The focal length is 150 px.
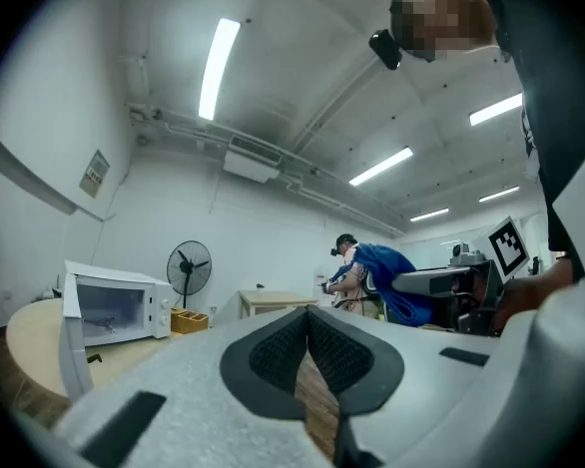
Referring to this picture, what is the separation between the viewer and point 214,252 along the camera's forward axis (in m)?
2.46

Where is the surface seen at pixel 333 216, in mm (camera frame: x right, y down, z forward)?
(1142, -497, 4056)

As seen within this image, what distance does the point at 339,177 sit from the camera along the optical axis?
9.426 feet

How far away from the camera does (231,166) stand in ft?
8.42

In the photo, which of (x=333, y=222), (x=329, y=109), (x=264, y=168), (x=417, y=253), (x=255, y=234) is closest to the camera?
(x=329, y=109)

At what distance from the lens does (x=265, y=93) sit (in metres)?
1.70

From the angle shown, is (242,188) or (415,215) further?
(415,215)

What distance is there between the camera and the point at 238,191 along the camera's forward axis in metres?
2.88

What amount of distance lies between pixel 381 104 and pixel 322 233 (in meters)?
2.97

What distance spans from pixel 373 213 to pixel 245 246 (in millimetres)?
4070

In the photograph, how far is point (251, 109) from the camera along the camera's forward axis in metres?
1.96

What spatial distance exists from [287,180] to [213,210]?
1519 mm

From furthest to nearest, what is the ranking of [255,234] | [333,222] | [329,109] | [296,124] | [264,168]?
[333,222]
[255,234]
[264,168]
[296,124]
[329,109]

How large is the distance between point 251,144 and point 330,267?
3168 mm

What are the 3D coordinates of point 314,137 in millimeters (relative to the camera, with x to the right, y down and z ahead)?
(383, -1728, 2396)

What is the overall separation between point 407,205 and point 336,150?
146.19 inches

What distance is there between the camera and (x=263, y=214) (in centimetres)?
305.6

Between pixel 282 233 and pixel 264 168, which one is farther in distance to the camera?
pixel 282 233

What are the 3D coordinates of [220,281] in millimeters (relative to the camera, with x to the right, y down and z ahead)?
(-1235, 816, 2405)

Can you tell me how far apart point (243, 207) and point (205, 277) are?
146.2 cm

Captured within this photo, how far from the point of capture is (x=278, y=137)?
251.0cm

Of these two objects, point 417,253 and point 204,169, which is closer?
point 204,169

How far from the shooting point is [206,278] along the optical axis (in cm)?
218.9
